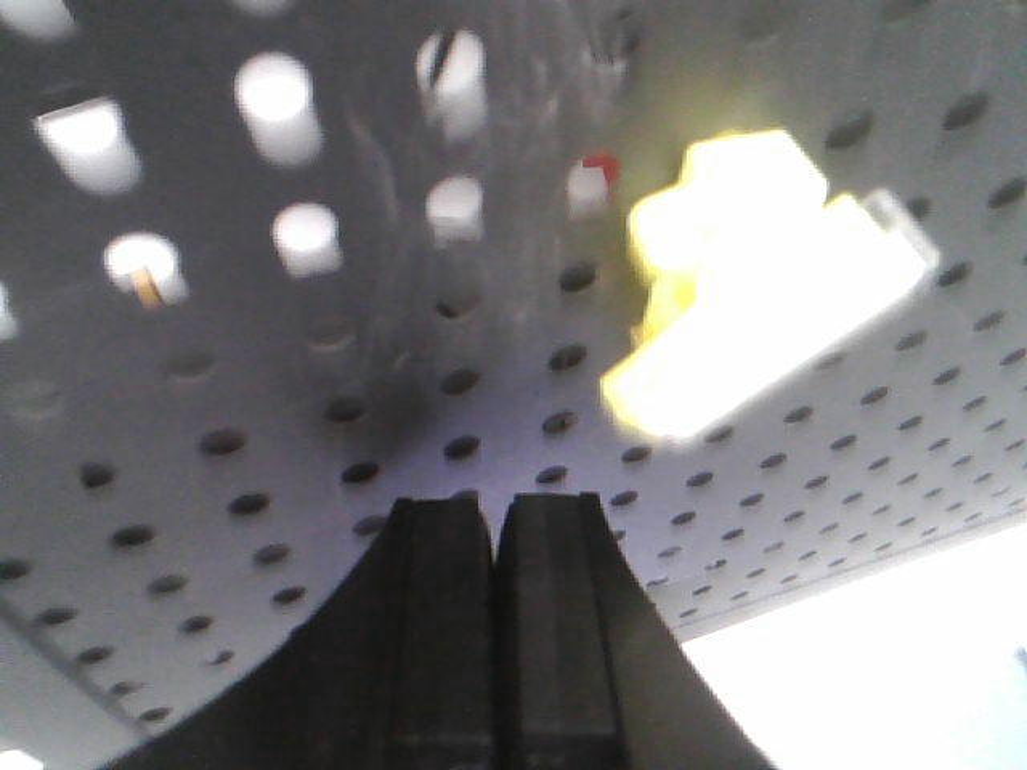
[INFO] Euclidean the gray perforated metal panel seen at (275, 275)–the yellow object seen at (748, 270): 5.4cm
